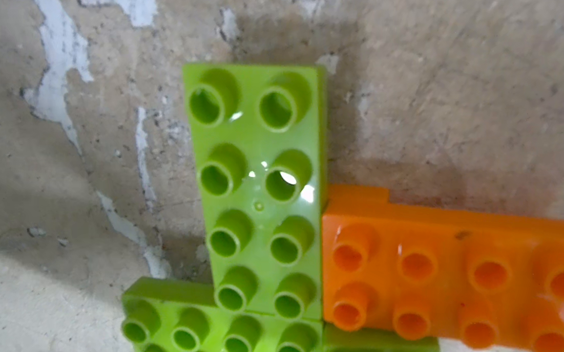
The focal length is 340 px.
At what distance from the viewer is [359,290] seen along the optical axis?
0.085m

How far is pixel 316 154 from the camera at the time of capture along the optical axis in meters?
0.080

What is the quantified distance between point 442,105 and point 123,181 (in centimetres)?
10.4

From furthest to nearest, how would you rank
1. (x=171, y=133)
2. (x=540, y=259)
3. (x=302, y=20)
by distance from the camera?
(x=171, y=133), (x=302, y=20), (x=540, y=259)

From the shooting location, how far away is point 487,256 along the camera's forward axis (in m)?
0.069

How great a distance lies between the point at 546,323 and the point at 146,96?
0.398ft

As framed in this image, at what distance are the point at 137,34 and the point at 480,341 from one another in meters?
0.119

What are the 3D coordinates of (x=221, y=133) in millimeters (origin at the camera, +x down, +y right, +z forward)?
(-9, -13, 86)

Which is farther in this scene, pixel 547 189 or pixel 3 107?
pixel 3 107

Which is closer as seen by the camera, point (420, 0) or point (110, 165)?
point (420, 0)

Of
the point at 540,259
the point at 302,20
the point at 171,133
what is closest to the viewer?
the point at 540,259

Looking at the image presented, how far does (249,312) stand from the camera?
0.102m

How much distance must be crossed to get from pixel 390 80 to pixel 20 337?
0.191 meters

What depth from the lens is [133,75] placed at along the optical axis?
112 millimetres

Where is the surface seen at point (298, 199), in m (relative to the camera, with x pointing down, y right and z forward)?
(0.005, 0.005, 0.085)

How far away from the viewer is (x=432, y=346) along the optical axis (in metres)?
0.085

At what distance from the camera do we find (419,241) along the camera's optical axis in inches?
2.98

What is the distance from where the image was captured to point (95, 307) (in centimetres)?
15.5

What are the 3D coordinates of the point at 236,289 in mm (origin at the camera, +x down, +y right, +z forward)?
(28, -11, 94)

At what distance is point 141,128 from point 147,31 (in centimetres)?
2.7

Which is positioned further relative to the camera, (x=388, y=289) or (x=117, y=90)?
(x=117, y=90)

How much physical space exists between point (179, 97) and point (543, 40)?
3.85 inches

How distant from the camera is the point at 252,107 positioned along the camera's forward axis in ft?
0.267
